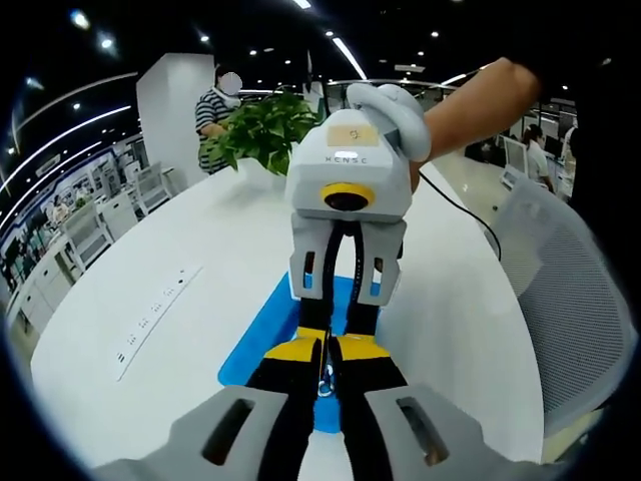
When you look at this picture and think about how far things are from the camera, which would you say is nearer, the spot at [462, 163] or the spot at [200, 281]?
The spot at [200, 281]
Kindly provide the distance between the spot at [462, 163] and the spot at [298, 264].
483.5 centimetres
what depth is the spot at [298, 264] at
15.6 centimetres
Roughly how far is the spot at [200, 281] from the spot at [329, 321] in the actual scene?
30.1 centimetres
Is the spot at [188, 279] more remote from the camera than the spot at [329, 321]?
Yes
I'd like to know which is nearer the camera: the spot at [414, 124] or the spot at [244, 270].
The spot at [414, 124]
